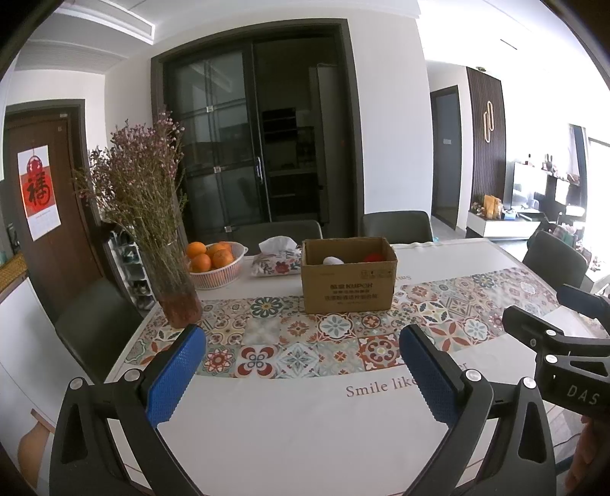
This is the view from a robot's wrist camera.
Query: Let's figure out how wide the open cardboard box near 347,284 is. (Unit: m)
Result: Somewhere near 0.230 metres.
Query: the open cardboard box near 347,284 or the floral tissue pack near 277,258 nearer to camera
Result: The open cardboard box sits closer.
